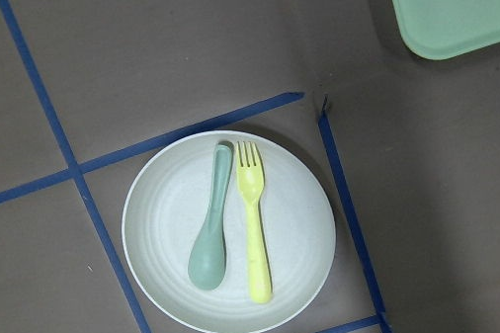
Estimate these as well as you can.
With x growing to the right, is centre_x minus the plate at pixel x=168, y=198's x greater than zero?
Yes.
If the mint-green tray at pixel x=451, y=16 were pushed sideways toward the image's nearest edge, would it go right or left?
Right.
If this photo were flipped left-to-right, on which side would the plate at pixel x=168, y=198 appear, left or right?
Right.
